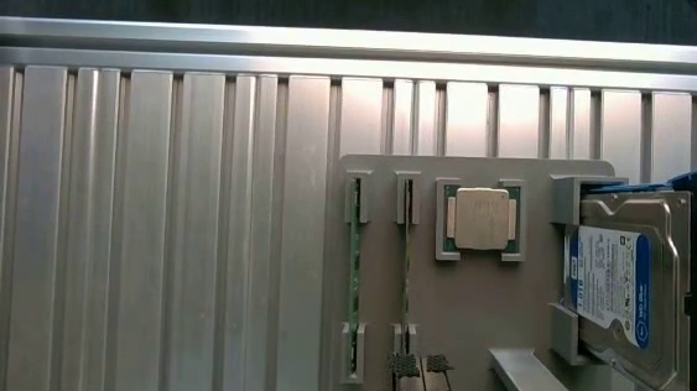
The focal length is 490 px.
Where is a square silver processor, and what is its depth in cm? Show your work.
Location: (479, 218)
Edge pixels: (448, 219), (509, 219)
Size in the image = 509 − 448 = 61 px
True size ≈ 4.3 cm
Distance = focal length × true size / size in the image = 490 × 4.3 / 61 = 34.5 cm
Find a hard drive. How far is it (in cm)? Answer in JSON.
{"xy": [656, 311], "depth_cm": 23.5}
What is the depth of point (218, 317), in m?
0.360
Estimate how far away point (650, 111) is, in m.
0.378
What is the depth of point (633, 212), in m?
0.260
